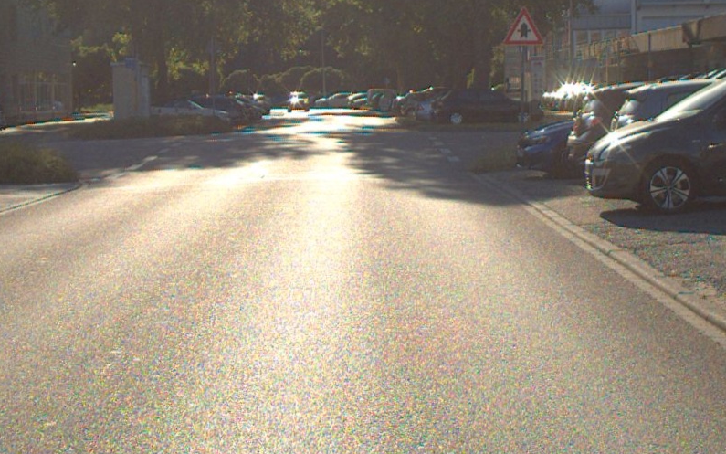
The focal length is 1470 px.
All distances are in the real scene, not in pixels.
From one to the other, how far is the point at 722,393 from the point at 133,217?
12.8m

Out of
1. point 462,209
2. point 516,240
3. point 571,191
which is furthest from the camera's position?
point 571,191

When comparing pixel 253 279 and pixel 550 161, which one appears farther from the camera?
pixel 550 161

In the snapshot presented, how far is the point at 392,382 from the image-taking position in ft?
27.0

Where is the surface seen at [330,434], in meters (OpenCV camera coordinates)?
(-0.15, 0.92, 6.99)

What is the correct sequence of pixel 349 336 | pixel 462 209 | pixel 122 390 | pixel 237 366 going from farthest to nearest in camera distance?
1. pixel 462 209
2. pixel 349 336
3. pixel 237 366
4. pixel 122 390

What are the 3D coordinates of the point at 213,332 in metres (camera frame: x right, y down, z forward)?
(-0.99, 0.66, 9.84)

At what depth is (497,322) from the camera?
1041 cm

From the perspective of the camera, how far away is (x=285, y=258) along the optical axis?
1413 cm

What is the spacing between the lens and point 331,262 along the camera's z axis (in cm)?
1372

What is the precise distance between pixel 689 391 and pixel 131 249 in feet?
27.7

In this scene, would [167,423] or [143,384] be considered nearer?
[167,423]

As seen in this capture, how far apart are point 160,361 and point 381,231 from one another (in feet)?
26.7

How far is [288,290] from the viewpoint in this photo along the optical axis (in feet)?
39.2

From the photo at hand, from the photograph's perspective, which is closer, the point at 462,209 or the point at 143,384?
the point at 143,384

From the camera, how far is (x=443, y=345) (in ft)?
30.9

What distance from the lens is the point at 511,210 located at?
19638 mm

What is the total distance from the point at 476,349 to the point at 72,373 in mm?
2459

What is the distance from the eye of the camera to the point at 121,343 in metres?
9.45

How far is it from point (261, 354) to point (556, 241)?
23.4 ft

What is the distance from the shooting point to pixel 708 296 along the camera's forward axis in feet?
37.2

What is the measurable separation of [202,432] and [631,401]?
225 cm

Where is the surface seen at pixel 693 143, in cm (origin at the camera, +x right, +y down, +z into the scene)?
(393, -94, 1743)
